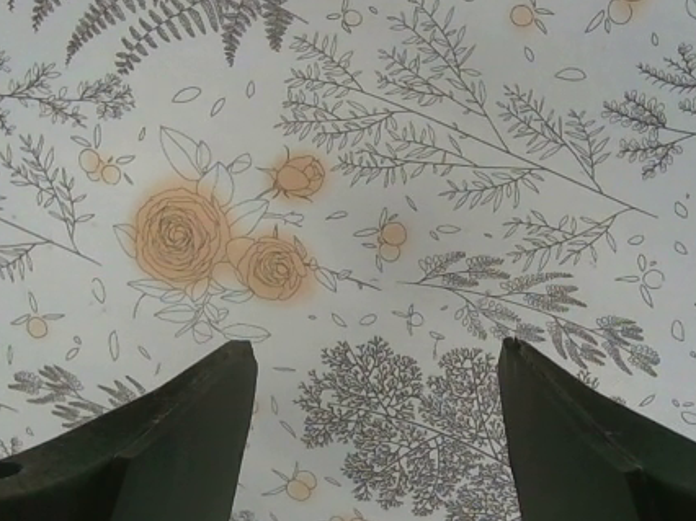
**How far apart, point to point, are the point at (193, 227) and the point at (494, 141)?
A. 0.08 metres B. 0.13 metres**
B.

**How far apart, point to point, are the point at (325, 257) and the point at (316, 472)?
A. 0.10 metres B. 0.04 metres**
A.

**How far apart, point to point, are the point at (443, 283) and the point at (247, 492)?
A. 0.03 metres B. 0.13 metres C. 0.01 metres D. 0.06 metres**
B.

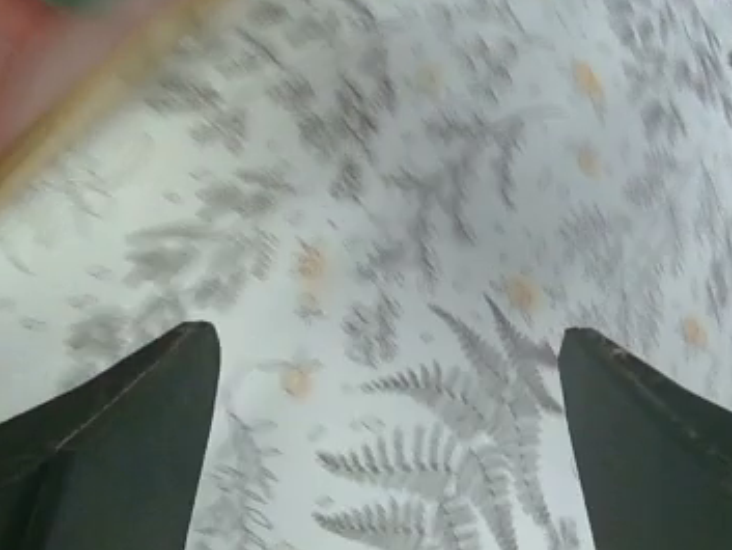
**How far apart, point to point, are the point at (405, 465) and the point at (444, 42)?
A. 0.17 metres B. 0.37 metres C. 0.12 metres D. 0.25 metres**
A.

**How far apart, point to point, are the point at (540, 304) and the point at (347, 245)?
A. 0.09 metres B. 0.02 metres C. 0.05 metres D. 0.01 metres**
A.

**How far apart, point to point, are the point at (254, 92) and the point at (654, 509)?
A. 0.91 metres B. 0.11 metres C. 0.23 metres D. 0.45 metres**
C.

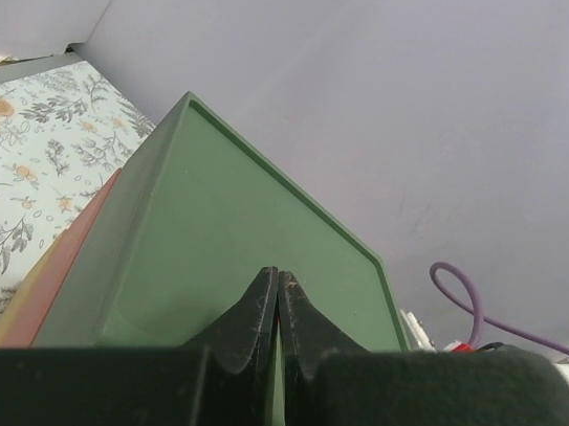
**How far apart, point to point, are the point at (416, 1) and the point at (328, 290)?
A. 0.51 metres B. 0.25 metres**
A.

**How far apart, point to point, are the point at (520, 343) and the point at (51, 193)?
A. 1.57 metres B. 0.44 metres C. 0.83 metres**
C.

**How far apart, point to point, are the point at (440, 268) and the point at (242, 301)?
A. 0.47 metres B. 0.71 metres C. 1.07 metres**
B.

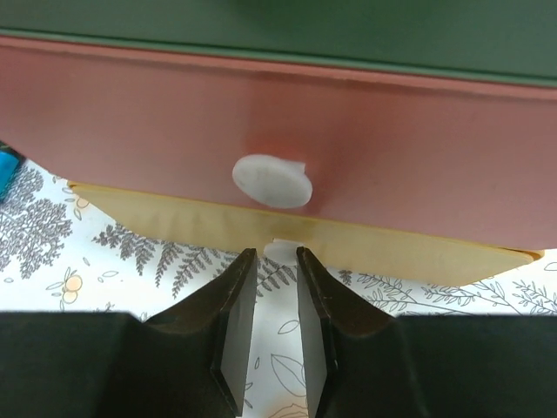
**How far apart, point to point, are the point at (325, 312) and the point at (338, 332) (m)? No need to be exact.**
0.02 metres.

**How far apart, point to point, are the point at (137, 294) and the point at (35, 203)?
A. 0.10 metres B. 0.02 metres C. 0.05 metres D. 0.01 metres**
A.

**How far apart, point to point, are the point at (460, 251) and the point at (526, 275)?
A. 0.05 metres B. 0.09 metres**
B.

